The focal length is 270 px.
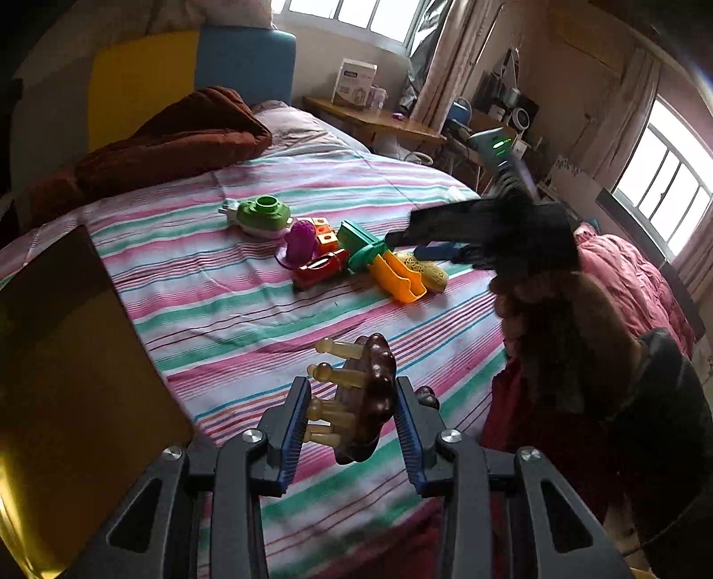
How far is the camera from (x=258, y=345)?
0.732 ft

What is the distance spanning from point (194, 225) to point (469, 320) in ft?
1.199

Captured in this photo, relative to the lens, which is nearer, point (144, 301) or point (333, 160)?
point (144, 301)

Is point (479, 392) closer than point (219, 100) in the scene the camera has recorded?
Yes

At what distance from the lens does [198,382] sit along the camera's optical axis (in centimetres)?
18.5

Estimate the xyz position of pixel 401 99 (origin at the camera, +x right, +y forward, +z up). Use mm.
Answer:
(298, 1251, 1247)

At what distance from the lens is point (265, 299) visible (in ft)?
0.846

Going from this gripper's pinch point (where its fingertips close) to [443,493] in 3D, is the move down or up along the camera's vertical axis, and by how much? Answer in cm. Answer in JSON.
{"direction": "down", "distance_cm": 2.0}

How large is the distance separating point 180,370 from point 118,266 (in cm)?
16.4

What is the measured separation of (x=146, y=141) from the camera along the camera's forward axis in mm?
372

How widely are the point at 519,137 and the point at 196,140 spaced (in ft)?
7.584

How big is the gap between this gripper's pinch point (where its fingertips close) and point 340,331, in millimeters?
127

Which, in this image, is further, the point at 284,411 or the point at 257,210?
the point at 257,210

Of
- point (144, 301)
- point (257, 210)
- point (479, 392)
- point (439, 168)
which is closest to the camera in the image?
point (144, 301)

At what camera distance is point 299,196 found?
0.396 metres

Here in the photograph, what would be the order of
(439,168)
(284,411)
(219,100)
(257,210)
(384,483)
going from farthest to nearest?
(439,168)
(219,100)
(257,210)
(384,483)
(284,411)

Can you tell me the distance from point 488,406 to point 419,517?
0.133m

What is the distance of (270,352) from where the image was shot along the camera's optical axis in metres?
0.222

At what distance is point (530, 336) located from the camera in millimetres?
158

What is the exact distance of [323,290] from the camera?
0.934ft

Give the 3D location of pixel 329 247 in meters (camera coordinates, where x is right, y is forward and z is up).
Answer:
(-0.025, 0.309, 0.072)

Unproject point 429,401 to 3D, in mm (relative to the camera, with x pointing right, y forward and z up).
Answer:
(31, 103, -36)

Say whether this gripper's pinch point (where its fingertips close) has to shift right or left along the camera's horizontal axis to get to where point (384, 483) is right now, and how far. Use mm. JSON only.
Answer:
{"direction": "right", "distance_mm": 26}

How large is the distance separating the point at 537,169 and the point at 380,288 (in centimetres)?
270.9

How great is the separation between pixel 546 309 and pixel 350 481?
0.183 m

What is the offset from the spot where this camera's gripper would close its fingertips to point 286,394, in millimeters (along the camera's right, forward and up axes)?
(-50, 71, -30)

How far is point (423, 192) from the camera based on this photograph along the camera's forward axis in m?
0.539
